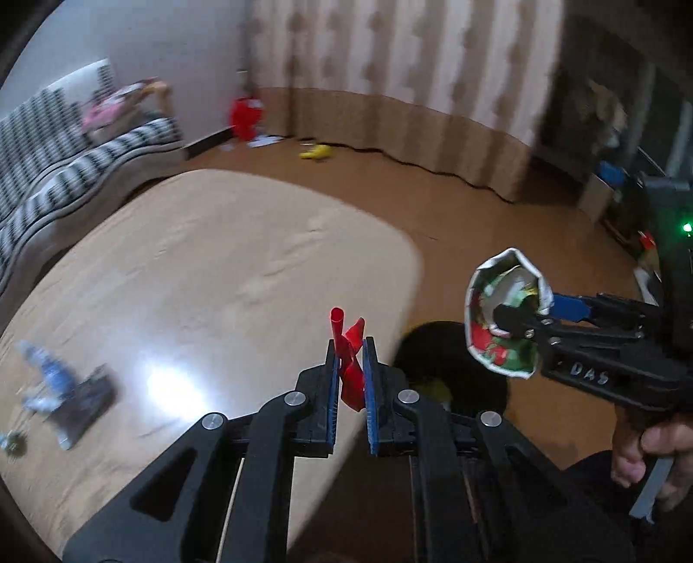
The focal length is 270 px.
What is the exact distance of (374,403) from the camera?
0.251 feet

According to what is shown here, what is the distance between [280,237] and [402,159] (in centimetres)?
153.7

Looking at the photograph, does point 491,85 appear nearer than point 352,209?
No

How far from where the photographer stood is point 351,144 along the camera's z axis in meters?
1.667

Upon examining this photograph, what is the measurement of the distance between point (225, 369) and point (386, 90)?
1.711 meters

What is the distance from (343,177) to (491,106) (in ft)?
3.251

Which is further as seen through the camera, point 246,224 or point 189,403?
point 246,224

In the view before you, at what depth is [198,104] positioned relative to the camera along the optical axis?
1.352 m

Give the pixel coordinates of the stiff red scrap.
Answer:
(348, 359)

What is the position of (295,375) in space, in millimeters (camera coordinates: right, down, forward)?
(-43, 77, 204)

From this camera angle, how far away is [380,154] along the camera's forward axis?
1679mm

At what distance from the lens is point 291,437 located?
0.064 m

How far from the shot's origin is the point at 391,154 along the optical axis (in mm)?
1623

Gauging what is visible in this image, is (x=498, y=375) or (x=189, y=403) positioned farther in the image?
(x=498, y=375)

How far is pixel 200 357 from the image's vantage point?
204mm

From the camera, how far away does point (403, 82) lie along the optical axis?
124.4cm

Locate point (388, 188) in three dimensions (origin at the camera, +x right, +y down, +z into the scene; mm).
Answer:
(215, -489, 1350)

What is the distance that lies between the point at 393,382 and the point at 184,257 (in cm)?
29.9
